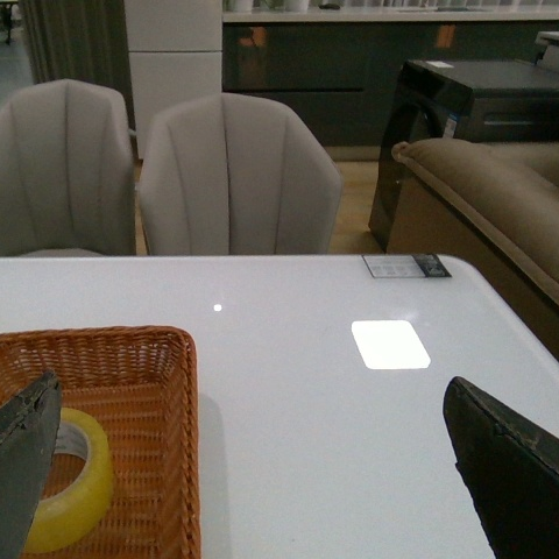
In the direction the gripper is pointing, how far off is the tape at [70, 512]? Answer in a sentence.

For the fingertips to be even with the tape at [70, 512], the arm must advance 14.6 cm.

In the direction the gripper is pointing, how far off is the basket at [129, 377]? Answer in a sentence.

For the fingertips to be even with the basket at [129, 377], the arm must advance 32.6 cm.

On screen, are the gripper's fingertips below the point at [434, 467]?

No.

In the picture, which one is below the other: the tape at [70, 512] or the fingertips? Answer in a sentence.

The tape at [70, 512] appears below the fingertips in the picture.

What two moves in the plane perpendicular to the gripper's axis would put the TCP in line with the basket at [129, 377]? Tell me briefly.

Move 10.5 cm to the left and 28.4 cm down.

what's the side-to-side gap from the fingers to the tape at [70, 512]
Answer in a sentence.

The left/right displacement of the tape at [70, 512] relative to the tool tip is 12.1 cm to the left.

